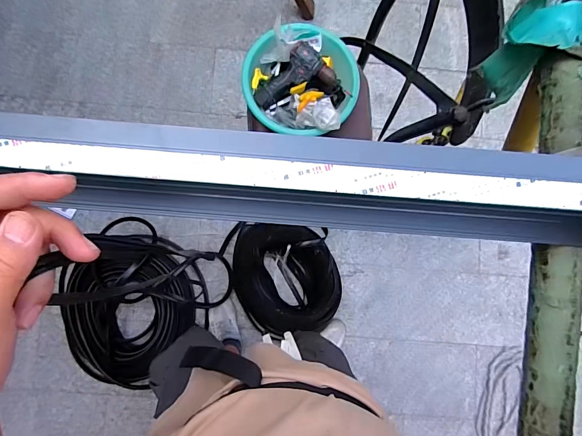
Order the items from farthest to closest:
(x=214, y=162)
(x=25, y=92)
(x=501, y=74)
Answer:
1. (x=25, y=92)
2. (x=501, y=74)
3. (x=214, y=162)

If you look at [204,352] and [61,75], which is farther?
[61,75]

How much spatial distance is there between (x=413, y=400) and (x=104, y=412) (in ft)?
4.088

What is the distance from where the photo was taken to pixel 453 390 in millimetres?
1483

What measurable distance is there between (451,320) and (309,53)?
119.7 centimetres

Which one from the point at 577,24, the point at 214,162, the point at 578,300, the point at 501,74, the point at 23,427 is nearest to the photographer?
the point at 214,162

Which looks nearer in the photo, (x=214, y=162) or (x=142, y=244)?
(x=214, y=162)

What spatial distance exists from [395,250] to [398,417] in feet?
2.242

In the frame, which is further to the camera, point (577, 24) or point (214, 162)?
point (577, 24)

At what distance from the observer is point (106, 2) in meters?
1.613

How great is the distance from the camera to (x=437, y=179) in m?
0.334

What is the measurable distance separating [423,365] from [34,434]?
5.150ft

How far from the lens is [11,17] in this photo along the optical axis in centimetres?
156.4

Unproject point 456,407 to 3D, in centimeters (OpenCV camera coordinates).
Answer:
(68.2, 78.6, 147.5)

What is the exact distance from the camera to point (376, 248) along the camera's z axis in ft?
5.033

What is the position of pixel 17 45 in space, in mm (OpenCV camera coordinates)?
(-1181, -742, 1541)

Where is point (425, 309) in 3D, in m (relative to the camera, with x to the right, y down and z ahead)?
(0.565, 0.389, 1.517)

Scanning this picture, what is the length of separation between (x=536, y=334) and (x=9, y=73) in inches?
78.54

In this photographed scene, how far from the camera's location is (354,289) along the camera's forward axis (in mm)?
1493

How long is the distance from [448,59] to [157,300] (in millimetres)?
1636

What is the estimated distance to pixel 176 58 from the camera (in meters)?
1.592

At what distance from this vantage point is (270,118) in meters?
1.027

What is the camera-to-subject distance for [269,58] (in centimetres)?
104.8
